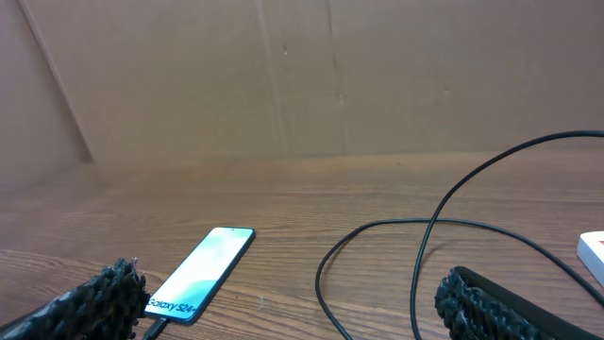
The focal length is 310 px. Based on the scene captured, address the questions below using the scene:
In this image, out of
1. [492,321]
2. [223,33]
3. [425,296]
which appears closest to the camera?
[492,321]

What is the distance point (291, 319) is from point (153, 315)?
0.520 ft

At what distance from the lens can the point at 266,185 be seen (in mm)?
590

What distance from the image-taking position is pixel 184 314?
325 mm

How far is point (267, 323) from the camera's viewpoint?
1.011 ft

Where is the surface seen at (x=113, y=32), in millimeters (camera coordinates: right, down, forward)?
(-452, -332, 739)

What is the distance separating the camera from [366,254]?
37.0 centimetres

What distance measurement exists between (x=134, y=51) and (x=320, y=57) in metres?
0.473

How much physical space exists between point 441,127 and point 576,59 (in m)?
0.207

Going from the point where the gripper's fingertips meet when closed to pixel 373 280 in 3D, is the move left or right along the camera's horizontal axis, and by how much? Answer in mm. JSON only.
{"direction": "right", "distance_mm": 81}

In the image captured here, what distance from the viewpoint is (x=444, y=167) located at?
1.727ft

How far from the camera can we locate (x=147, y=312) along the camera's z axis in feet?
1.119

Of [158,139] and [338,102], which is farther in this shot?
[158,139]

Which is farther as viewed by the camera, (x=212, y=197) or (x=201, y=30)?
(x=201, y=30)

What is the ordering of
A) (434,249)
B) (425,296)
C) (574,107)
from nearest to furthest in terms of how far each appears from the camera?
(425,296)
(434,249)
(574,107)

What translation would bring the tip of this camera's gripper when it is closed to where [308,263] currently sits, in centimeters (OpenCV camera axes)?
(1.1, 8.1, 28.2)

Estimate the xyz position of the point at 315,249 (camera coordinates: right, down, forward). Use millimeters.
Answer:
(21, 105, 396)

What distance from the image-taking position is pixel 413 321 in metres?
0.278

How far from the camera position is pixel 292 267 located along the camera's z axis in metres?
0.373

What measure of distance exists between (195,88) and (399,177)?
50.3 cm

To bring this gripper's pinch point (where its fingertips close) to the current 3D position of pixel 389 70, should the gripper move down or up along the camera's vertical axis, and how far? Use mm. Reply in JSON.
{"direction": "up", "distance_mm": 214}

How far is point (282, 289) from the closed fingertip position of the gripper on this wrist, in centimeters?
27.0

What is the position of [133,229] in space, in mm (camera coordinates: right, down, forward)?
(-289, 105, 531)

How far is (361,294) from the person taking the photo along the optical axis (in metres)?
0.319

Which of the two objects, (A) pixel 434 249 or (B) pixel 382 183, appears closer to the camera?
(A) pixel 434 249

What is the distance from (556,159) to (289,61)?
492 mm

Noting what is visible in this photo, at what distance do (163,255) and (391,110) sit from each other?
46.3 centimetres
